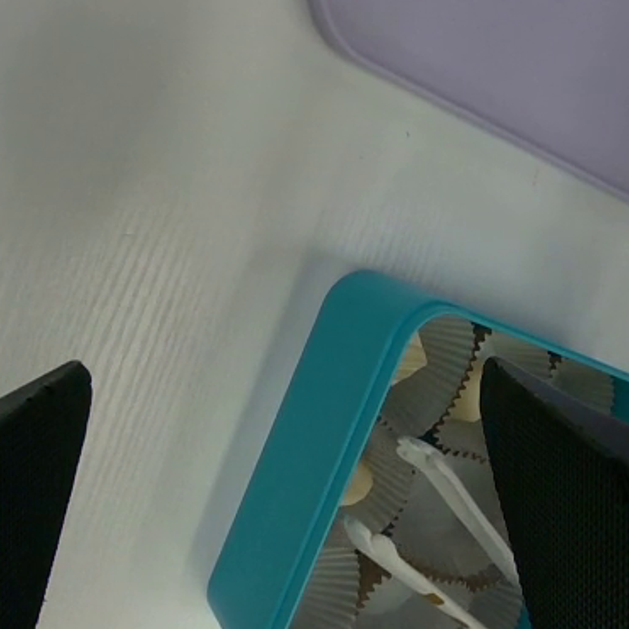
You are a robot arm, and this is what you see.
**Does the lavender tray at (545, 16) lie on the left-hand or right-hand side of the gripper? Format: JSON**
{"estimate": "right"}

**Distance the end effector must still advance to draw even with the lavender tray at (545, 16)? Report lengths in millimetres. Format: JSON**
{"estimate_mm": 218}

